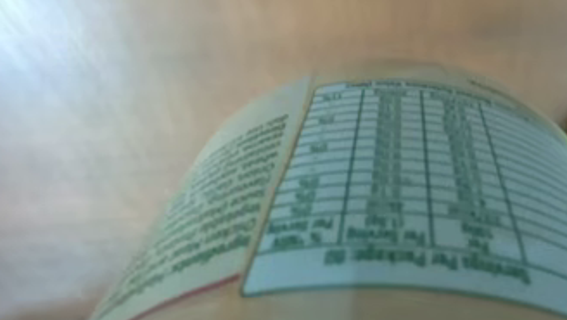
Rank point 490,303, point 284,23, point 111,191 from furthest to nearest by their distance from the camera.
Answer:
point 111,191 → point 284,23 → point 490,303

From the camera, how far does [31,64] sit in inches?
7.21

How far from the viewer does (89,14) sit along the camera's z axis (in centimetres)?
17.7

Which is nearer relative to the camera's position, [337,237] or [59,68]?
[337,237]

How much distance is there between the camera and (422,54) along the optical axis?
169 millimetres

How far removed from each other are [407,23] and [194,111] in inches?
2.79

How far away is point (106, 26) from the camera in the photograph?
17.8 centimetres

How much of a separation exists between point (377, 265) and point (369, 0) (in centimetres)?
13.0

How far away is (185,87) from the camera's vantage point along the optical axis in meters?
0.180

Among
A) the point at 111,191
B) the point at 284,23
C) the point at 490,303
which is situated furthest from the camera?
the point at 111,191

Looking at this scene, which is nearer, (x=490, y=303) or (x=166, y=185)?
(x=490, y=303)

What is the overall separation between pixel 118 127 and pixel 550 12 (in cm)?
13.8

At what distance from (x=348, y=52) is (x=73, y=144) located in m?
0.091

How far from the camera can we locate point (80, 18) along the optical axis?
17.8 cm

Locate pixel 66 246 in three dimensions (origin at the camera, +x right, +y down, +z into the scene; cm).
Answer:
(-7.0, 2.9, 19.9)

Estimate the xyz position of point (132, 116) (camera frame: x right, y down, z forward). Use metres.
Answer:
(-0.045, -0.013, 0.184)

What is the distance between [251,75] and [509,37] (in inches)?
3.16

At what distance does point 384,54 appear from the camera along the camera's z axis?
0.558 feet

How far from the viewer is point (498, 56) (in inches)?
6.53

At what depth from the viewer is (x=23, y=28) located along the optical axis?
18.1 cm

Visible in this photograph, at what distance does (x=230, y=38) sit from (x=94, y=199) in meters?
0.069

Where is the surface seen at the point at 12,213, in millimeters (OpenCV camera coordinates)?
(-85, 17, 197)

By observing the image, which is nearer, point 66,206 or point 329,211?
point 329,211
